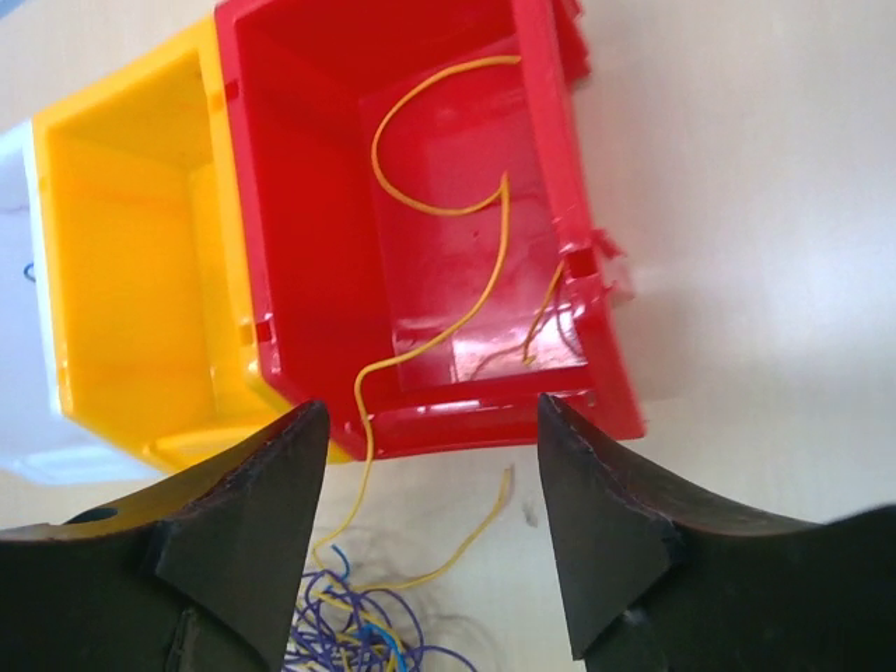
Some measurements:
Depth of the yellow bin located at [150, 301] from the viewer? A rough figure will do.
Roughly 11 in.
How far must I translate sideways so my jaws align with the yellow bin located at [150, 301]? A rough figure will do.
Left by 6 in.
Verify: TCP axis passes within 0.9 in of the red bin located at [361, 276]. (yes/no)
No.
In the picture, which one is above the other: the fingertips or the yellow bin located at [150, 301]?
The yellow bin located at [150, 301].
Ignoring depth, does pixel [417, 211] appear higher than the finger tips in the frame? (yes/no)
Yes.
